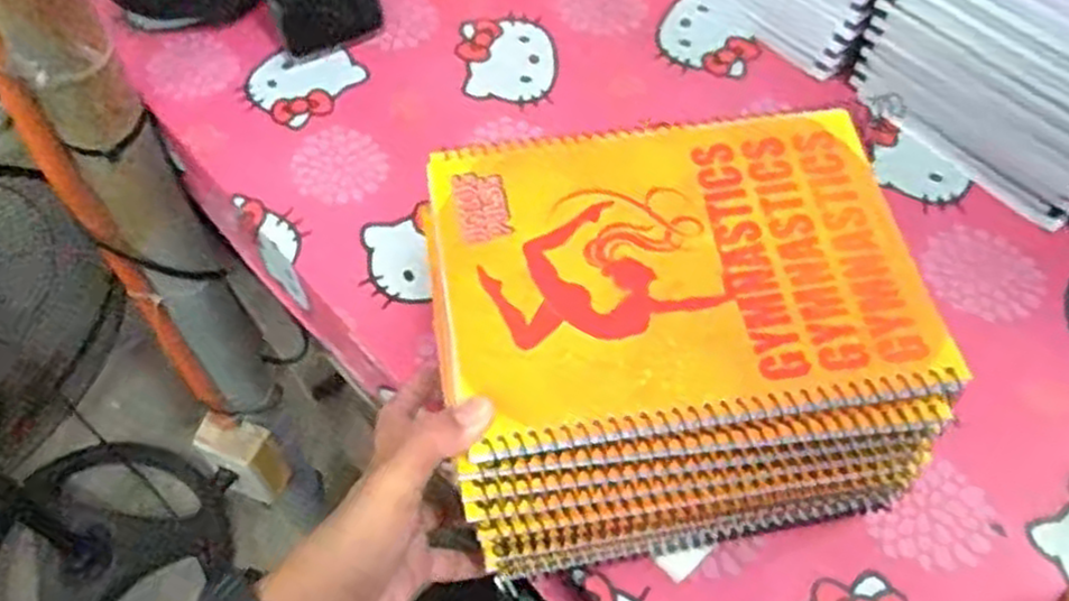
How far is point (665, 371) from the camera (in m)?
0.345
